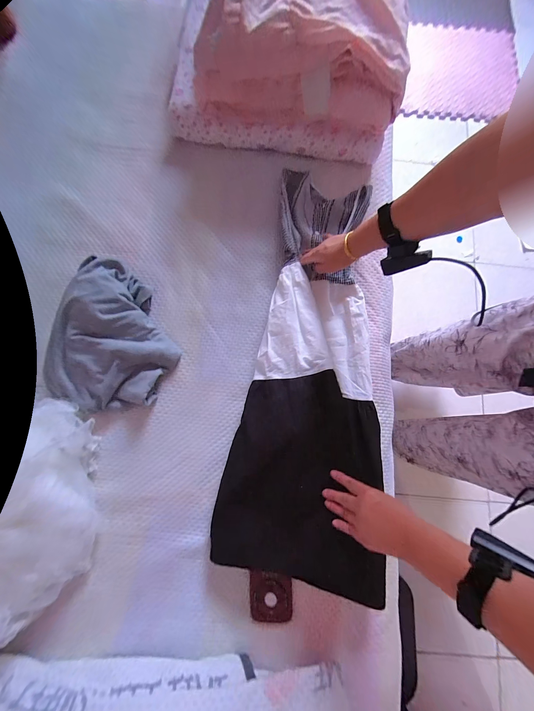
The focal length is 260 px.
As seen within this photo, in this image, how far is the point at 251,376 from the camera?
59.7 cm

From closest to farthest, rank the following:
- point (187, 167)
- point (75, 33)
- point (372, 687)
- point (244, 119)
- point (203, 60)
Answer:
1. point (372, 687)
2. point (203, 60)
3. point (244, 119)
4. point (187, 167)
5. point (75, 33)

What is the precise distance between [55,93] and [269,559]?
129.6 cm

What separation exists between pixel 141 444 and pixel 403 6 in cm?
111.9

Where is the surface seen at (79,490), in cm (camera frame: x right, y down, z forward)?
(-35.8, 25.9, 48.9)

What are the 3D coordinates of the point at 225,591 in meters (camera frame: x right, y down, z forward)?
(-0.083, 0.468, 0.508)

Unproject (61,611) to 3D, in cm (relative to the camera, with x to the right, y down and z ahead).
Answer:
(-38.7, 48.2, 48.3)

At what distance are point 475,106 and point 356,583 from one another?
2233 mm

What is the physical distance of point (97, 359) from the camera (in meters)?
0.522

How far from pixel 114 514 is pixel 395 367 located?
911 millimetres

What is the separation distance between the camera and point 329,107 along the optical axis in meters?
0.588

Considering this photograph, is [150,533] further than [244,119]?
No

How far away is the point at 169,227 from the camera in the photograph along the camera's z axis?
66.2 cm

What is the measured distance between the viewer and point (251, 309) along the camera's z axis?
62.0cm

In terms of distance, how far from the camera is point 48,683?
42.6 cm

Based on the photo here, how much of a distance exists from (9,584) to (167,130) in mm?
1010

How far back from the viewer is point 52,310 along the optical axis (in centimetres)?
60.9

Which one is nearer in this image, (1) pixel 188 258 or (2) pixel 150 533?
(2) pixel 150 533

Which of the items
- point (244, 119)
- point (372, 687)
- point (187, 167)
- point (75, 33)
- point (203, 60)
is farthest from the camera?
point (75, 33)

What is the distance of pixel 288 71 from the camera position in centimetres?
54.5

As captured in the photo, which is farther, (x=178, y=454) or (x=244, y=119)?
(x=244, y=119)

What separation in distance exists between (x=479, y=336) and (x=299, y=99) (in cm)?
65.0

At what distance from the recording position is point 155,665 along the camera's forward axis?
0.457 m
